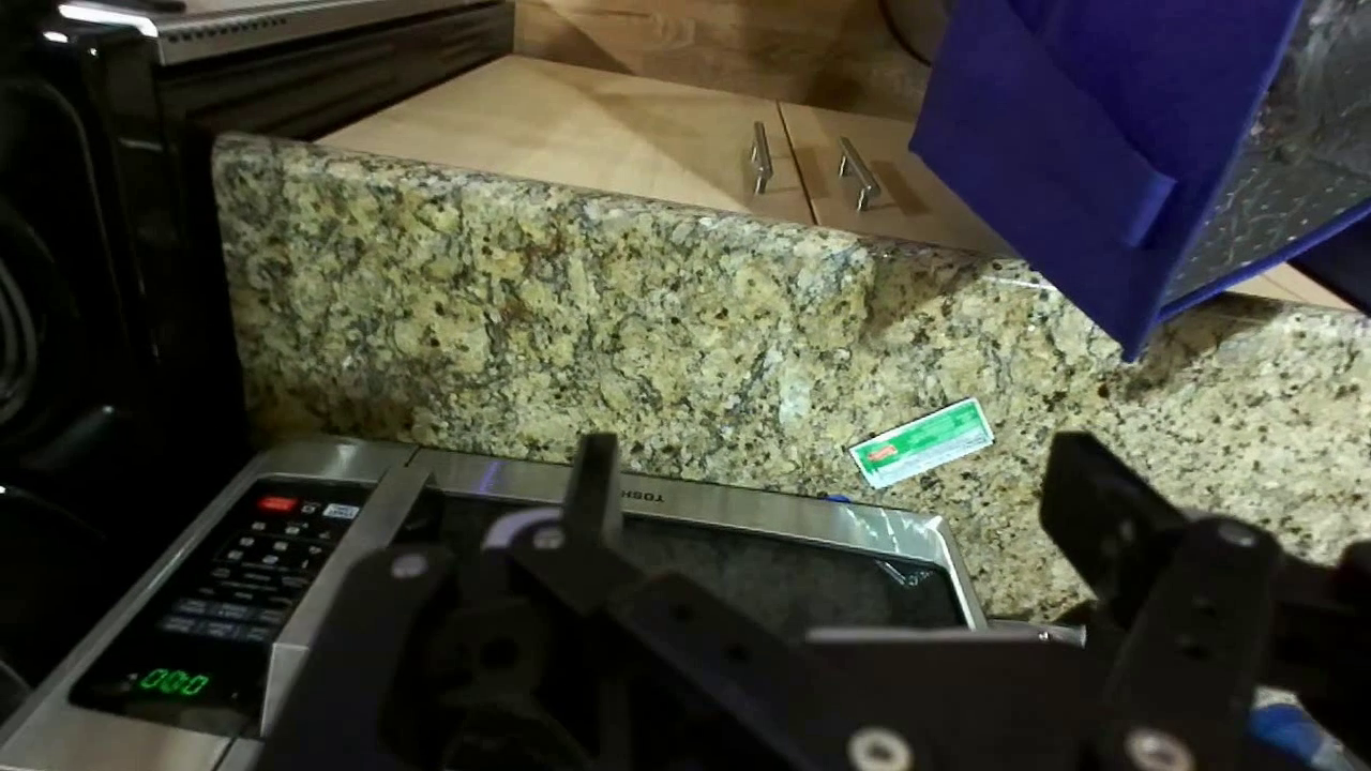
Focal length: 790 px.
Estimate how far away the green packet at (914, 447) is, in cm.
56.0
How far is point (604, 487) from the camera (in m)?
0.134
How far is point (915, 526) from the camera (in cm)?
55.1
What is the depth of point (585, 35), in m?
1.247
